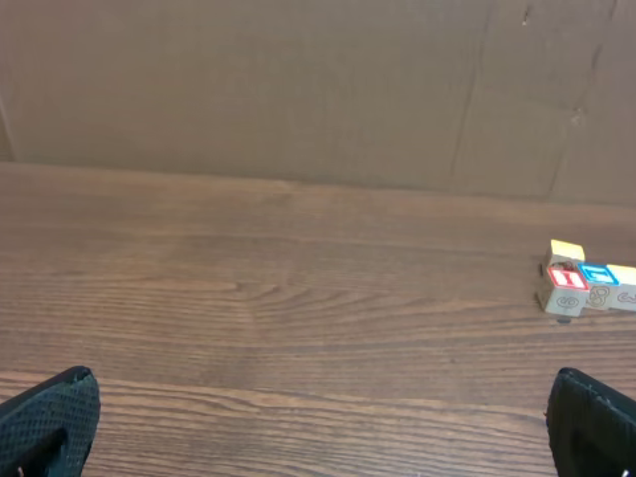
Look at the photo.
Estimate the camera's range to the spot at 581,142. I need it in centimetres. around 58.0 cm
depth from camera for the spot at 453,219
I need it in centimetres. around 54.6 cm
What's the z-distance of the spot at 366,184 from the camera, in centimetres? around 62.8 cm
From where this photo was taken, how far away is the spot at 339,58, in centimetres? around 54.2 cm
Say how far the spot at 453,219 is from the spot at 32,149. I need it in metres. around 0.610 m
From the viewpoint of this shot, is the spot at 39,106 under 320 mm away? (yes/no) no
